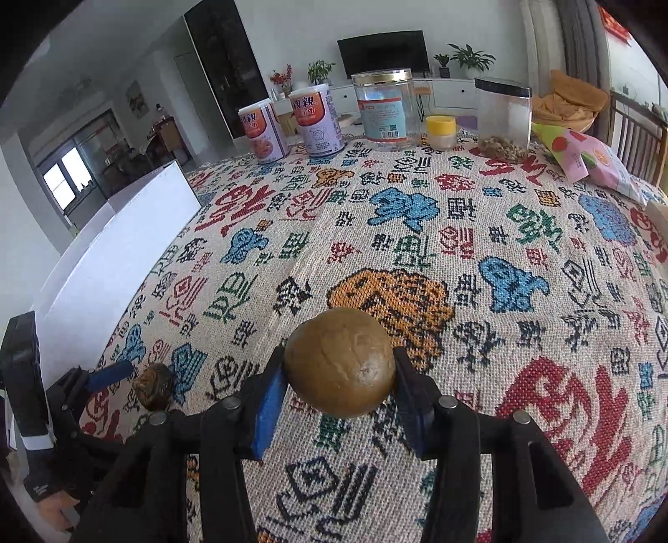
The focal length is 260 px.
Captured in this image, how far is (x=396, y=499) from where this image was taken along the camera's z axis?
9.7 centimetres

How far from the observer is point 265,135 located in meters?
0.39

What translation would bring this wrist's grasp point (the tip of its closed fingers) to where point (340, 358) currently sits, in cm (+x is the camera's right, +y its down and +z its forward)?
(0.0, -0.9, -3.2)

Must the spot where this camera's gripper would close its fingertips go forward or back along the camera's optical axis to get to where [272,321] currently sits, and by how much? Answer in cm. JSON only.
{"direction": "forward", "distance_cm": 6.1}

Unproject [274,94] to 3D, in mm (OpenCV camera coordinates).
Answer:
(-745, -2282, 2337)

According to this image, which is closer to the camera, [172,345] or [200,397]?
[200,397]

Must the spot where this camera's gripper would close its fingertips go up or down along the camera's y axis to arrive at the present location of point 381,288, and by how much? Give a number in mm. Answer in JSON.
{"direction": "up", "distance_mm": 36}

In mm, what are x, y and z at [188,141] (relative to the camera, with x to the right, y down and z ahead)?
(-2483, -2428, 3243)

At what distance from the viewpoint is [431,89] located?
1797 mm

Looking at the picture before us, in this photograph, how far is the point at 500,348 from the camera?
0.437 ft

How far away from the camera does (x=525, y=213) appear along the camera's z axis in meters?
0.20

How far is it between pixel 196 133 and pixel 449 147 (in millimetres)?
4600

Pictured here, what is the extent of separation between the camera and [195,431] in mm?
64

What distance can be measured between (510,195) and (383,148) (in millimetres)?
206

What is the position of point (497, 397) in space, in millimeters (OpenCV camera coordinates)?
(92, 63, 117)

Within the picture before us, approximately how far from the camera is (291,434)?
134mm

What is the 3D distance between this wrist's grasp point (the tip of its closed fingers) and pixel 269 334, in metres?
0.07

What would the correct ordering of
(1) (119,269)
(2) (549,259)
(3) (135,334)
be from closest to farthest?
(2) (549,259), (3) (135,334), (1) (119,269)

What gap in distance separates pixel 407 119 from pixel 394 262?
0.843 feet

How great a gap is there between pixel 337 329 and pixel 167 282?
0.27 metres

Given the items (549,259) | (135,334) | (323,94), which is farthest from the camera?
(323,94)

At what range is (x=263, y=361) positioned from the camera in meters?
0.17

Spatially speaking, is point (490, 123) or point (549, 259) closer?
point (549, 259)

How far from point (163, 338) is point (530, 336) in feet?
1.01

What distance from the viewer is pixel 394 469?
0.357ft

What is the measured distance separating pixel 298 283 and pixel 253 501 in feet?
0.54

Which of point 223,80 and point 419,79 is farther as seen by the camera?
point 223,80
